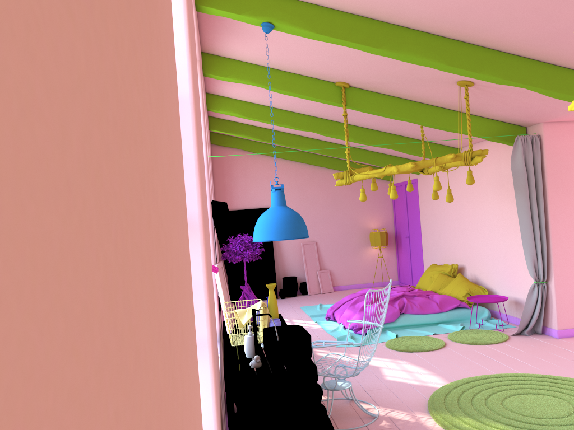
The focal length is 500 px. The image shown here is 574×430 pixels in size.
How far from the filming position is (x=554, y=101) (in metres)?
5.88

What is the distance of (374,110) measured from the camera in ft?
22.1

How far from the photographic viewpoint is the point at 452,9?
422cm

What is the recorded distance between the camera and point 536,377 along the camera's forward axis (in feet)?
17.0

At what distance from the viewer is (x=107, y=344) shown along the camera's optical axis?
305 millimetres

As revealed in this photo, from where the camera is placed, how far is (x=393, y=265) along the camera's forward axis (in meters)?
12.7

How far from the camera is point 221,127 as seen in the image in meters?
10.3

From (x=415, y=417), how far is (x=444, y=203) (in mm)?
6044

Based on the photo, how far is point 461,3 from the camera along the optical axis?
13.4 feet

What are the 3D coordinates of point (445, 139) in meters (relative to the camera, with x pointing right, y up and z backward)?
(2.72, 1.40, -8.55)

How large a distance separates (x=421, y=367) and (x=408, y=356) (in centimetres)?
48

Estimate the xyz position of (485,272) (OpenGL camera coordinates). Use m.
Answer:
(3.38, -0.88, -8.46)

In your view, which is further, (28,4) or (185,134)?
(185,134)

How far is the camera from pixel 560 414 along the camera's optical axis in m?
4.23

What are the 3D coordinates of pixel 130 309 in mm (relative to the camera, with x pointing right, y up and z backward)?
(-122, -69, -386)

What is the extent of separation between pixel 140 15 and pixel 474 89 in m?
6.07

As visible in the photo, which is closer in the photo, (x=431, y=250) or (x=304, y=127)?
(x=304, y=127)

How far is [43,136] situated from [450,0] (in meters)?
4.50

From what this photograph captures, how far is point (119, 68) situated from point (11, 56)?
0.78ft

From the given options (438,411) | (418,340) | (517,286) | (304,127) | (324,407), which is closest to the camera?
(324,407)

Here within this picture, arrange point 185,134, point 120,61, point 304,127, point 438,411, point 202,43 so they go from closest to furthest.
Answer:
1. point 120,61
2. point 185,134
3. point 438,411
4. point 202,43
5. point 304,127

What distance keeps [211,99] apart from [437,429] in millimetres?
6241

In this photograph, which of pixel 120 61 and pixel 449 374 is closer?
pixel 120 61
